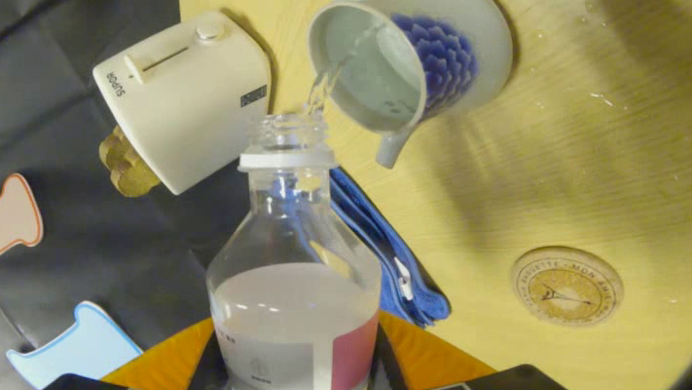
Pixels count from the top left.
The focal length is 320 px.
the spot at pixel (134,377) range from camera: 6.6cm
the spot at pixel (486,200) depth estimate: 21.0cm
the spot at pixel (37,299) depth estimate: 28.3cm
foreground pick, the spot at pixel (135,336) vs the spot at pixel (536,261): The spot at pixel (536,261)
